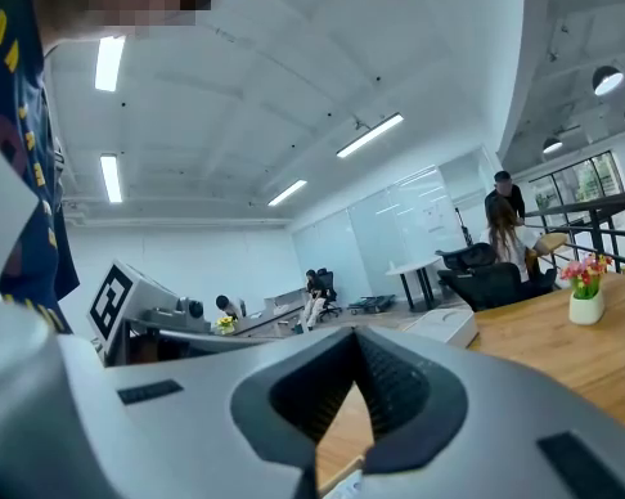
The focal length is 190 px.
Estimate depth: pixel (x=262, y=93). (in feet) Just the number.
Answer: 7.7
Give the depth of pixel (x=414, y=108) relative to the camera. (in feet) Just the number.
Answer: 8.8
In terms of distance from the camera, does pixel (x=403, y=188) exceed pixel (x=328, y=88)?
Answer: yes
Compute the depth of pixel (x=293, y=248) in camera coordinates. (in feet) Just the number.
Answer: 18.8
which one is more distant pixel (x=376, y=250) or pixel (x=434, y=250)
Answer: pixel (x=376, y=250)
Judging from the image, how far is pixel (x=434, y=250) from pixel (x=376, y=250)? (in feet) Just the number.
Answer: 3.9
